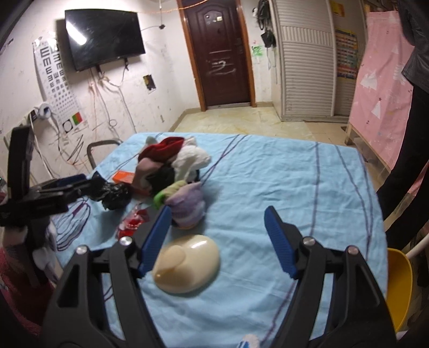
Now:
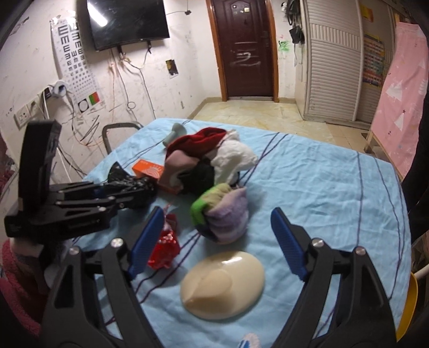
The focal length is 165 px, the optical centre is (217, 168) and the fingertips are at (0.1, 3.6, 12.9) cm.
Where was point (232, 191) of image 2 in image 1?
[187, 185]
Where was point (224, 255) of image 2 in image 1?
[184, 238]
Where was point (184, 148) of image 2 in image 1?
[150, 156]
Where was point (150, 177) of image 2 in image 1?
[125, 183]
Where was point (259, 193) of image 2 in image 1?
[216, 187]
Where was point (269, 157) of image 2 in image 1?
[227, 156]
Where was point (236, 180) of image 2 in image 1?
[194, 178]
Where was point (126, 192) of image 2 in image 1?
[105, 195]
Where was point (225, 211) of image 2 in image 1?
[179, 200]
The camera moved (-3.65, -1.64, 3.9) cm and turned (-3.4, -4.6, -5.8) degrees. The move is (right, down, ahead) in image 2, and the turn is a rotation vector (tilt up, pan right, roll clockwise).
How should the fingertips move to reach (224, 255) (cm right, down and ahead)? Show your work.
Match in image 1: (184, 238)
Lens distortion: too large to triangulate
Estimated depth ~ 13.9 cm
Right of the camera ~ 0.6 cm
Down from the camera ~ 8.2 cm
Offset = (right, down, depth) - fingertips = (0.6, 8.2, 13.9) - (0.1, 3.6, 12.9) = (0.5, 4.6, 1.0) cm
Between the fingers? no
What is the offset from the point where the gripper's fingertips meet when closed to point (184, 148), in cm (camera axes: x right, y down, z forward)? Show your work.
Match in image 1: (150, 156)
Lens distortion: too large to triangulate
Estimated depth ~ 18.1 cm
Right of the camera = (x - centre x) * depth / focal length = (184 - 217) * 18.1 / 165 = -3.6 cm
Down from the camera = (y - centre y) * depth / focal length = (148 - 168) * 18.1 / 165 = -2.2 cm
Offset = (right, down, depth) - fingertips = (-3.6, -2.2, 18.1) - (0.1, 3.6, 12.9) = (-3.7, -5.8, 5.2) cm
Between the fingers? no
